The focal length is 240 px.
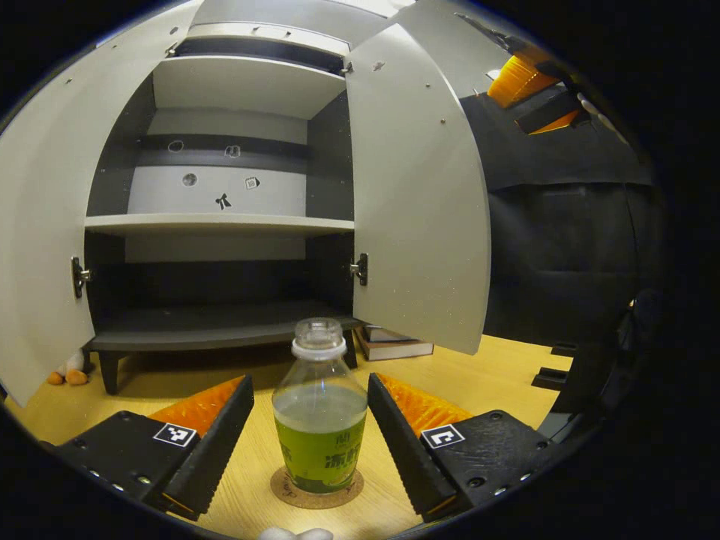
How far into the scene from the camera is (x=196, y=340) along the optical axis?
0.898 ft

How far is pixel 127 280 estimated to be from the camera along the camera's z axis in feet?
1.194

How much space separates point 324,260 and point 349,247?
105 mm

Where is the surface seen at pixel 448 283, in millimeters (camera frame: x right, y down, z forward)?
(111, 19, 291)

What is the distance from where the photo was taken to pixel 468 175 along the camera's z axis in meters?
0.253

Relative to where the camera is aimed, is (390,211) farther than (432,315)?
Yes

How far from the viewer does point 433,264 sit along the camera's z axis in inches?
12.16

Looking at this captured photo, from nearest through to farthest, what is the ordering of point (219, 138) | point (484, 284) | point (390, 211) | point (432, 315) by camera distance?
point (484, 284), point (432, 315), point (390, 211), point (219, 138)

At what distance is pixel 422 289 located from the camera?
323 mm

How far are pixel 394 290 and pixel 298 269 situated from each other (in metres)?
0.354

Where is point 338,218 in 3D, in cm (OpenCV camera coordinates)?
(-4.3, -12.2, 49.8)

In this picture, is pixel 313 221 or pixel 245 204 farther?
pixel 245 204

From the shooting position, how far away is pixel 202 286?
1.602ft

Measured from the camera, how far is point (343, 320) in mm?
428

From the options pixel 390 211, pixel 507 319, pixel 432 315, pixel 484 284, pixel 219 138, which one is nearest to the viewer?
pixel 484 284

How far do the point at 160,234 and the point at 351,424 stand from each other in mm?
483

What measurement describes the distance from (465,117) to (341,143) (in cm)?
31.5

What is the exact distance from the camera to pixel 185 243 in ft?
1.481

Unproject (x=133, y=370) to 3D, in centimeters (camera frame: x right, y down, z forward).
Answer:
(-45.1, 24.1, 28.7)

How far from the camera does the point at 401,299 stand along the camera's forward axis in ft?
1.159

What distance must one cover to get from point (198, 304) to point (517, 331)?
1.376 metres

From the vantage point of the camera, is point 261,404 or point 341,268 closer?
point 261,404

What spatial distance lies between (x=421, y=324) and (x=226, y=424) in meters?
0.283
